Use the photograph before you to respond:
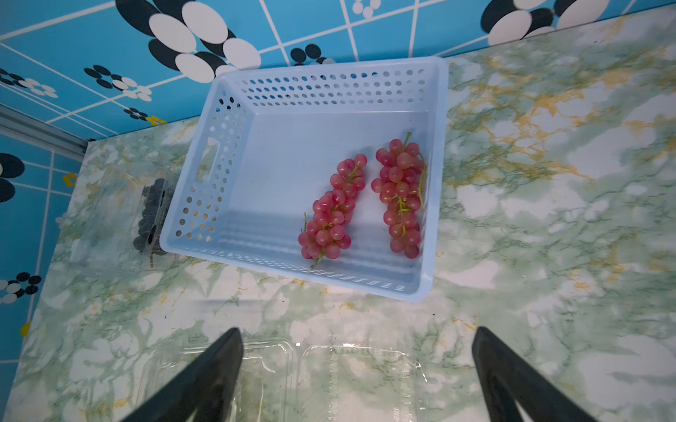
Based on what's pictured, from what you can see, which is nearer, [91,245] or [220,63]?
[220,63]

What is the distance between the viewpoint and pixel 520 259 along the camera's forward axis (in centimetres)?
27.2

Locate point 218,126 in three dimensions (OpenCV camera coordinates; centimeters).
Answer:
(-21.2, -12.0, 37.6)

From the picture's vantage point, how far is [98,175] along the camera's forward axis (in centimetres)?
49.0

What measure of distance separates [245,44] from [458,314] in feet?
1.533

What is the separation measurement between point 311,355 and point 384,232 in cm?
17.3

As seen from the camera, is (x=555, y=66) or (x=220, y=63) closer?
(x=555, y=66)

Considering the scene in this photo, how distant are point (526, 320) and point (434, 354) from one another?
0.104 m

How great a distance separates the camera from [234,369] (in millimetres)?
89

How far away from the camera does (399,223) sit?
0.977ft

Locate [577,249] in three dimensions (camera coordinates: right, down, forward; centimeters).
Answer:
(25.2, 4.5, 26.2)

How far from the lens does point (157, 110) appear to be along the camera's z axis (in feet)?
1.574

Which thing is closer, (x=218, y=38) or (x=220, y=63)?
(x=218, y=38)

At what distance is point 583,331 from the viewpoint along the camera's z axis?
242 mm

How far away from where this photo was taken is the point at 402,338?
0.912 feet

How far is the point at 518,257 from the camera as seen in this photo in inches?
10.76

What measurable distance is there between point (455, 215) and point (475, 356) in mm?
233

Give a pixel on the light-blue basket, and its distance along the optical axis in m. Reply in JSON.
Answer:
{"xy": [292, 109], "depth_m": 0.399}
